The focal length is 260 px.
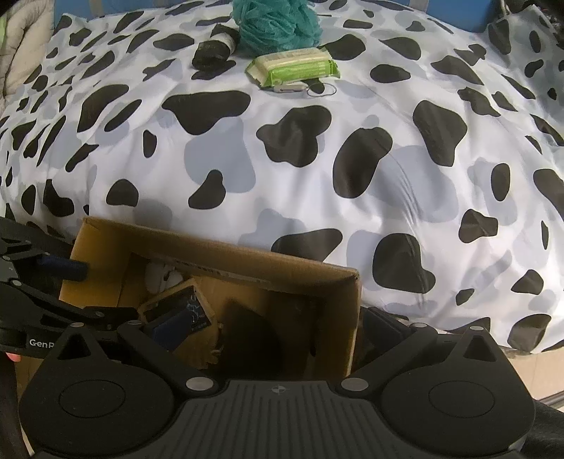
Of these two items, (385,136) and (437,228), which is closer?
(437,228)

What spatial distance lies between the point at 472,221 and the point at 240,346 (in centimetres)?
28.6

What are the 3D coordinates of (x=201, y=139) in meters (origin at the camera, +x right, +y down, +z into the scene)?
(-0.077, -0.105, 0.239)

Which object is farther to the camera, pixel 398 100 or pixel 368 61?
pixel 368 61

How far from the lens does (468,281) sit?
0.691ft

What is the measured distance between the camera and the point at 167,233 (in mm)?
191

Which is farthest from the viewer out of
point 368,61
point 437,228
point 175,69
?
point 175,69

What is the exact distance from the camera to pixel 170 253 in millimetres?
231

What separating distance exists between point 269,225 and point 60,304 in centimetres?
17.8

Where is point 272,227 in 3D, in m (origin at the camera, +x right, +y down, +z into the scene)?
(-0.006, -0.015, 0.231)

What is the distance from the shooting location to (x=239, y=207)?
0.767 ft

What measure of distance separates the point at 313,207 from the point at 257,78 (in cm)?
17.2

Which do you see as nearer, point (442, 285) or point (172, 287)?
point (442, 285)

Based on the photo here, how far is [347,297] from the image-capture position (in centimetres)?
18.2

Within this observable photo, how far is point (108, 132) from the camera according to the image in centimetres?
25.1

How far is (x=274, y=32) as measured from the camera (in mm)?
233

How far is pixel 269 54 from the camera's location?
258 mm

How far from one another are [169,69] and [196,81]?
64 millimetres

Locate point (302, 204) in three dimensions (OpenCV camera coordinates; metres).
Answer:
(0.020, -0.035, 0.225)

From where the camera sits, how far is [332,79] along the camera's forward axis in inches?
10.27

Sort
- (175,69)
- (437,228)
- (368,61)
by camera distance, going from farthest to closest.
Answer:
(175,69)
(368,61)
(437,228)

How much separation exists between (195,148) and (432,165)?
0.228m

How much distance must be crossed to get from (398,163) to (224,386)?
223 millimetres
